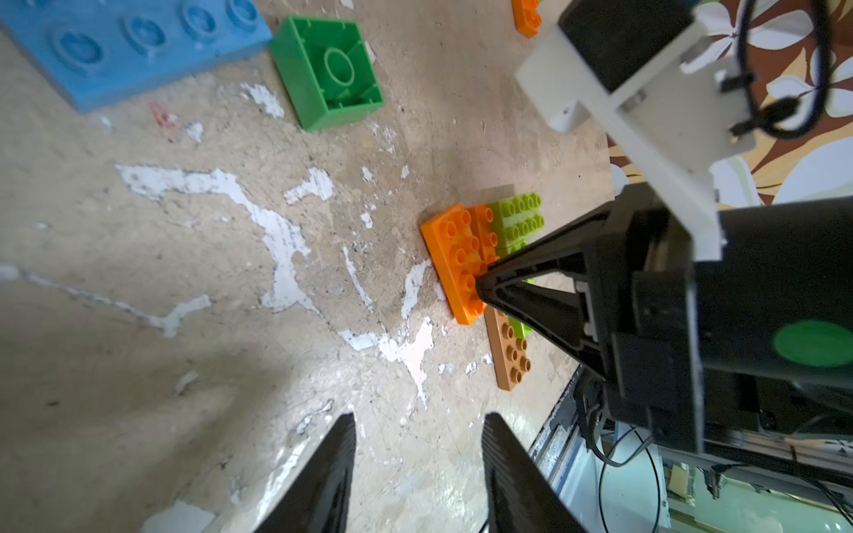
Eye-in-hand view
How long would the orange brick at pixel 454,258 be if I held it up to a ruler (mm)? Reply in plain English.
About 64 millimeters.
Which of the orange brick at pixel 454,258 and the blue brick at pixel 124,45 is the camera farther from? Reply in plain English.
My answer is the orange brick.
Does the upside-down dark green square or the tan-brown brick at pixel 512,364 sit farther from the camera? Reply in plain English.
The tan-brown brick is further away.
